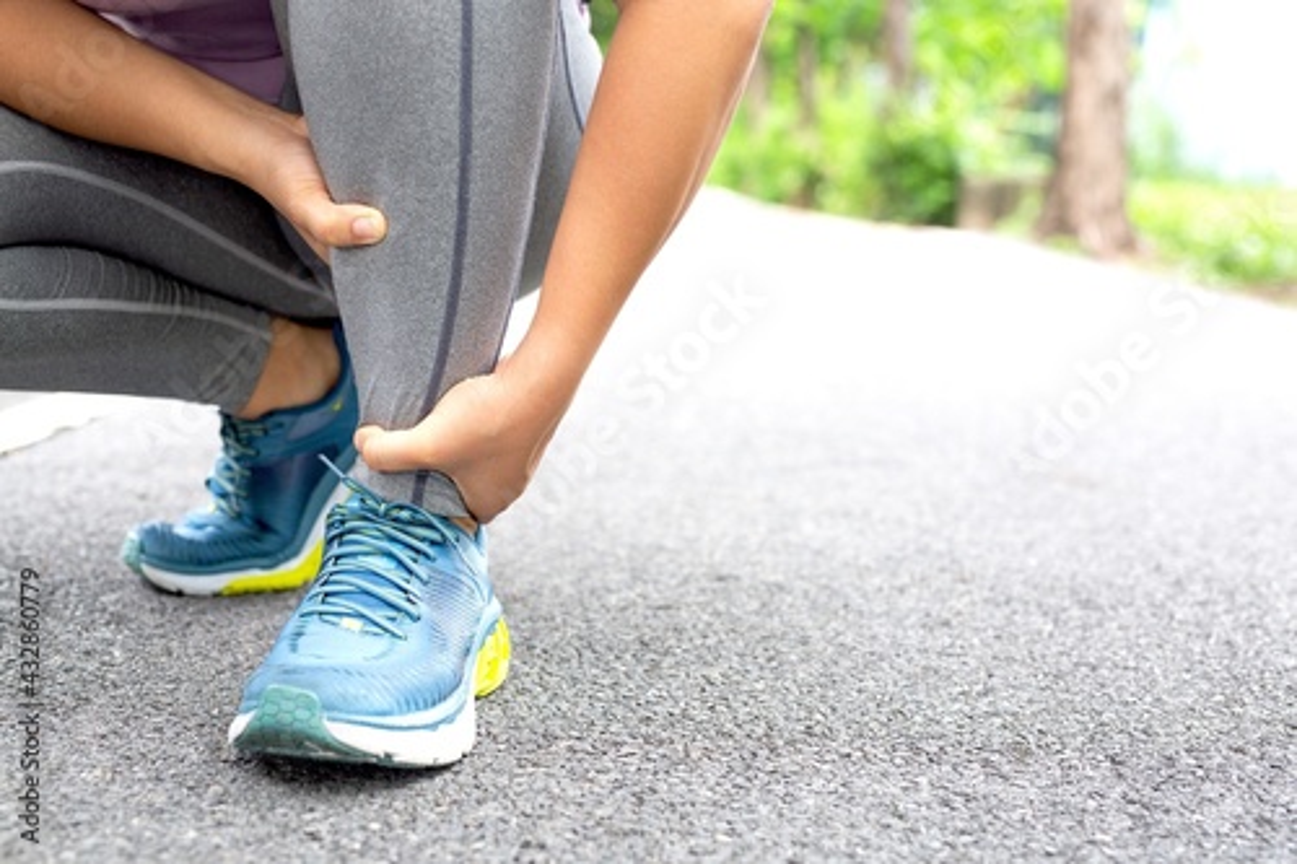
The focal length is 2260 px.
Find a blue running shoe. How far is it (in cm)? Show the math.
Location: (382, 644)
Endpoints: (307, 758), (460, 528)
Size in the image = √((460 - 307)² + (758 - 528)²) = 276 px
Actual size ≈ 12.5 cm
Distance = focal length · actual size / size in the image = 2260 · 12.5 / 276 = 102.4 cm
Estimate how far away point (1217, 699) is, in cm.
114.8
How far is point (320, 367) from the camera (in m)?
1.28
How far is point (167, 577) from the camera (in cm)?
126.9
